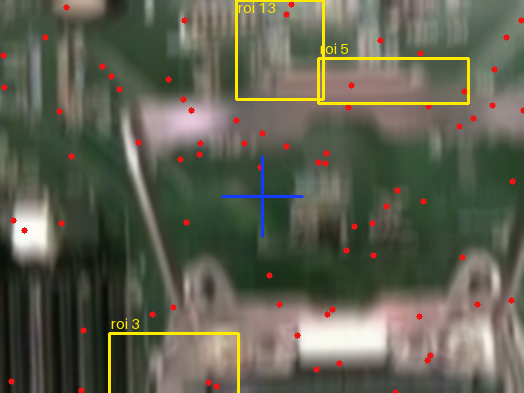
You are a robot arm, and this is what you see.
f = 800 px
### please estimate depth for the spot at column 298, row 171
6.4 in.

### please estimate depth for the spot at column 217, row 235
It's roughly 6.5 in from the lens.

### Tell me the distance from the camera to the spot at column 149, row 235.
About 6.5 in.

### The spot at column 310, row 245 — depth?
6.4 in from the camera.

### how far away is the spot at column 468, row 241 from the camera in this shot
Its depth is about 6.3 in.

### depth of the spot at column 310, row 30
Approximately 6.5 in.

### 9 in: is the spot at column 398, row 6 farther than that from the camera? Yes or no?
no

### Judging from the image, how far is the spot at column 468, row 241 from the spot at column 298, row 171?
That's roughly 1.5 in.

